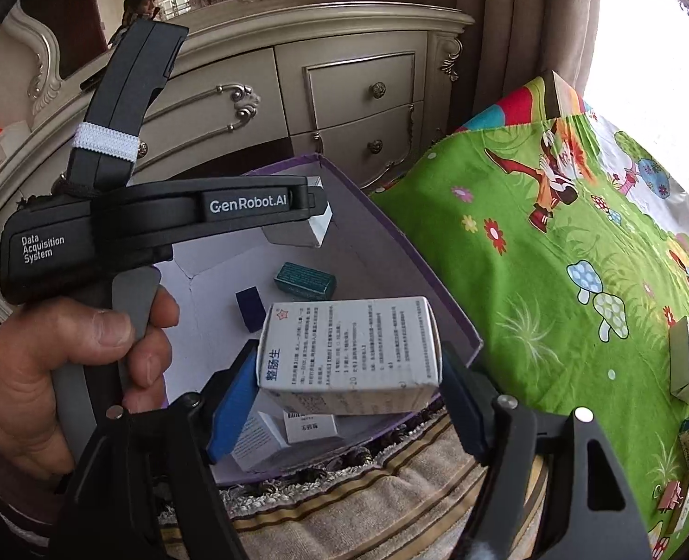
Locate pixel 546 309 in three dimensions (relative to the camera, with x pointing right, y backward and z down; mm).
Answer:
(172, -199, 28)

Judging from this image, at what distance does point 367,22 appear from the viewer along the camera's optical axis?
269 millimetres

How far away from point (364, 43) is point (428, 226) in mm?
309

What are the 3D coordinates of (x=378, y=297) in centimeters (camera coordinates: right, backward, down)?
(4.1, -34.1, 2.1)

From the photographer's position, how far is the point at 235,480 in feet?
0.46

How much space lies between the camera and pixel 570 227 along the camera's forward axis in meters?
0.25

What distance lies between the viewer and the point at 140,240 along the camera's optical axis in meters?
0.07

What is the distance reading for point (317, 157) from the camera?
0.34 m

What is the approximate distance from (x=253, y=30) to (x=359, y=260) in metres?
0.33

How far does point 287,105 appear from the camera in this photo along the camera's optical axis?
13.79 inches

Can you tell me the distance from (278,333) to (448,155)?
24.9cm

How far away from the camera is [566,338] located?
18.2 centimetres

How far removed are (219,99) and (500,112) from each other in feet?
1.21

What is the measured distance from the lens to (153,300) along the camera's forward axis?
0.10 metres

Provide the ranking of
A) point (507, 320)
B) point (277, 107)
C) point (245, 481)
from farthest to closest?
point (277, 107), point (507, 320), point (245, 481)

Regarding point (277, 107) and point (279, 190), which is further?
point (277, 107)

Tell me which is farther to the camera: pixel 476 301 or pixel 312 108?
pixel 312 108

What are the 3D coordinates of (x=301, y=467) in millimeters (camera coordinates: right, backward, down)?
(-28, -150, 118)

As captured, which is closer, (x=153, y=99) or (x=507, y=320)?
(x=153, y=99)

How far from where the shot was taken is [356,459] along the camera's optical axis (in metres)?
0.16

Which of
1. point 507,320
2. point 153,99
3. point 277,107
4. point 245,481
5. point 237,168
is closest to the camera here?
point 153,99

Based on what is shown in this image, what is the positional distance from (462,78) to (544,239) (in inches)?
15.62

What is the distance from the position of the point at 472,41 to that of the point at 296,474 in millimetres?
654
